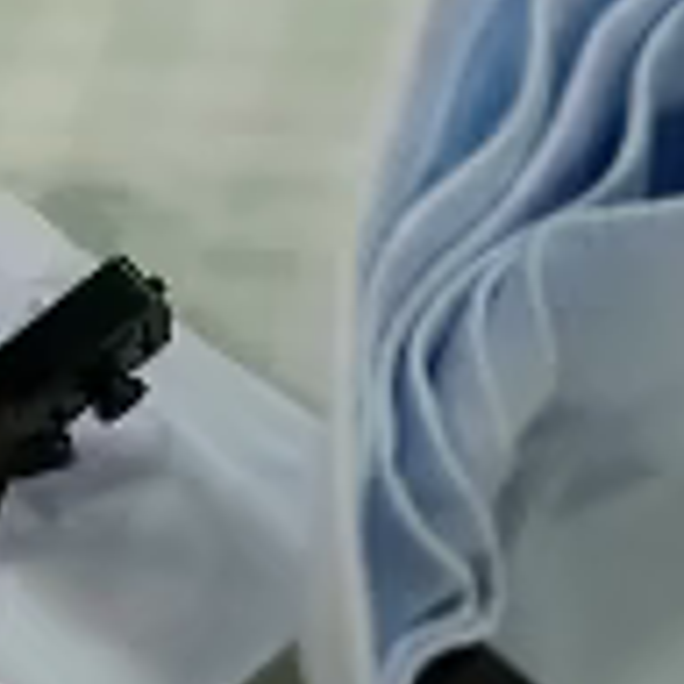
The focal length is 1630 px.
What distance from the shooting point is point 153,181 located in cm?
58.6

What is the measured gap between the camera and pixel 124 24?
623 mm

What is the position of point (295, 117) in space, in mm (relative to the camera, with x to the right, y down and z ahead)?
(-16, -78, 570)

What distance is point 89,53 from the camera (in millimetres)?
625

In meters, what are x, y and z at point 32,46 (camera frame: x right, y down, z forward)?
(-0.121, -0.116, 0.639)

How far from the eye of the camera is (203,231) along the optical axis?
1.862 feet

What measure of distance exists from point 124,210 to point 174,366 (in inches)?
3.17

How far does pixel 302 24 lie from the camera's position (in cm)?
58.6

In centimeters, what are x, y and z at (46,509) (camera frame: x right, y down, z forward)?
(-9.4, 5.4, 52.3)

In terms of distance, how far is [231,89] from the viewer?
0.588 metres

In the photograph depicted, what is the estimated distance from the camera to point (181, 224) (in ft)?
1.877

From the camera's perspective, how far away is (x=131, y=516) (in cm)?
51.4

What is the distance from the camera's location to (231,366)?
53.1 centimetres
